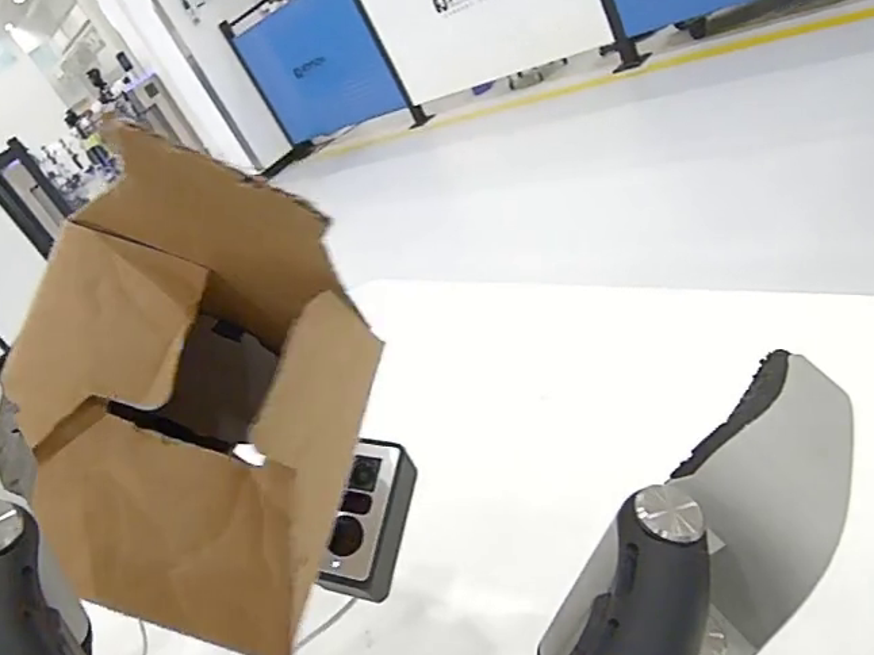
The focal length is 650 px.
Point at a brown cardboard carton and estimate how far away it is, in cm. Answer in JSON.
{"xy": [158, 280], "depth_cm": 14.9}
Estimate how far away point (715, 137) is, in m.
2.023
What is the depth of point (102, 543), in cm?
14.7
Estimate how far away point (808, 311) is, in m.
0.418
